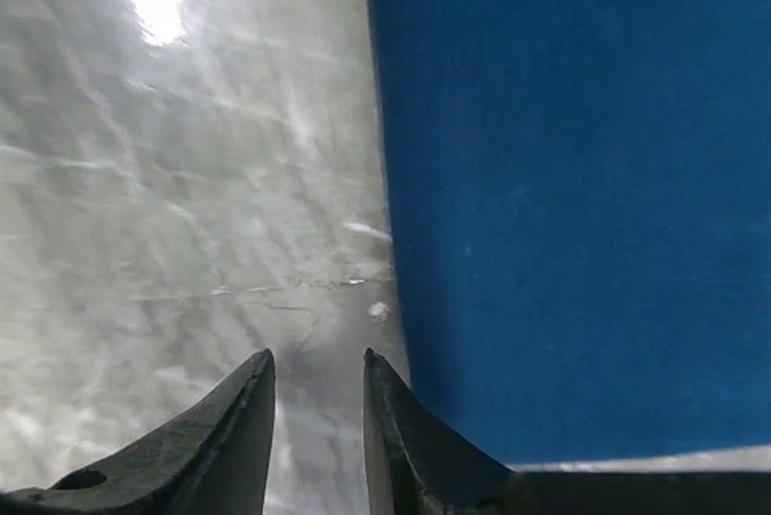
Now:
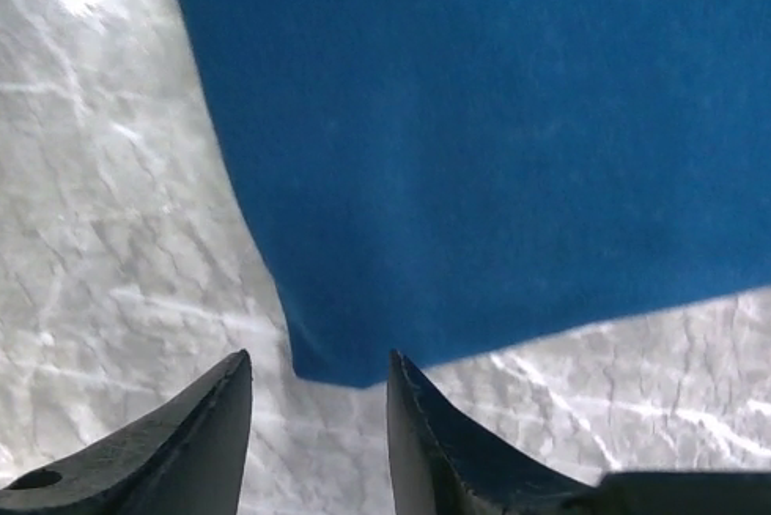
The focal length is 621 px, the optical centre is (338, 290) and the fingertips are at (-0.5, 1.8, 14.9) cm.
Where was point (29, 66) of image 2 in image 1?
[87, 143]
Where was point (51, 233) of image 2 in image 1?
[98, 310]
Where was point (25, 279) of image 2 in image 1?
[71, 354]
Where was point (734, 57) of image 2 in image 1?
out of view
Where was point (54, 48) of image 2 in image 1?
[113, 125]
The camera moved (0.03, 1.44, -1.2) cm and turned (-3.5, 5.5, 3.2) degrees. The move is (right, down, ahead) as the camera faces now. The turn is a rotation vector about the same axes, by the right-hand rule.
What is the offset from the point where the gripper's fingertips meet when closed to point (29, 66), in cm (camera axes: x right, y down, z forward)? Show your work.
Match in image 1: (87, 143)
Lens distortion: small
With the camera's turn undone = (87, 143) rotated by (3.5, -5.5, -3.2) degrees = (0, 111)
Disparity in y = 111 − 66 = 45 px
Pixels from centre = 111 − 290 = -179 px
Depth = (focal length × move down − pixels from centre × move ahead) ÷ disparity = (621 × 1.44 − (-179) × (-1.2)) ÷ 45 = (894.24 − 214.8) ÷ 45 = 679.44 ÷ 45 = 15.1 cm
Right of the camera = (x − centre x) × depth ÷ focal length = (29 − 338) × 15.1 ÷ 621 = -7.5 cm
Down from the camera = (y − centre y) × depth ÷ focal length = (66 − 290) × 15.1 ÷ 621 = -5.4 cm
Offset = (right, down, depth) − fingertips = (-7.5, -5.4, 15.1) − (-0.5, 1.8, 14.9) = (-7.0, -7.2, 0.2) cm
Would the fingertips close on that exact spot? no
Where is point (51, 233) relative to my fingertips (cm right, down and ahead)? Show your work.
Match in image 1: (98, 310)
Lens distortion: small
With the camera's turn undone = (98, 310) rotated by (3.5, -5.5, -3.2) degrees = (27, 288)
Disparity in y = 288 − 233 = 55 px
Pixels from centre = 288 − 290 = -2 px
Depth = (focal length × move down − pixels from centre × move ahead) ÷ disparity = (621 × 1.44 − (-2) × (-1.2)) ÷ 55 = (894.24 − 2.4) ÷ 55 = 891.84 ÷ 55 = 16.2 cm
Right of the camera = (x − centre x) × depth ÷ focal length = (51 − 338) × 16.2 ÷ 621 = -7.5 cm
Down from the camera = (y − centre y) × depth ÷ focal length = (233 − 290) × 16.2 ÷ 621 = -1.5 cm
Offset = (right, down, depth) − fingertips = (-7.5, -1.5, 16.2) − (-0.5, 1.8, 14.9) = (-7.0, -3.3, 1.3) cm
Would the fingertips close on that exact spot? no
